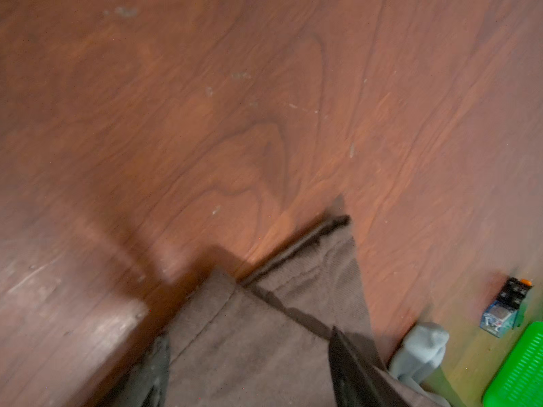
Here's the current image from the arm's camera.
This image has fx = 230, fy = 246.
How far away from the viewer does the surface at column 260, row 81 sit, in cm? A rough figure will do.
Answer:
10cm
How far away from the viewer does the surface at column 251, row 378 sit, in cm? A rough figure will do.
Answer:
13cm
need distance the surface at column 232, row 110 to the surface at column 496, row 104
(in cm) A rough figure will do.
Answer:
23cm
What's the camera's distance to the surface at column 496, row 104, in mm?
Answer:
202mm
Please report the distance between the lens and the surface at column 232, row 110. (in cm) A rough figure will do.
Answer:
9cm
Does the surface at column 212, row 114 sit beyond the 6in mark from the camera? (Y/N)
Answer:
N
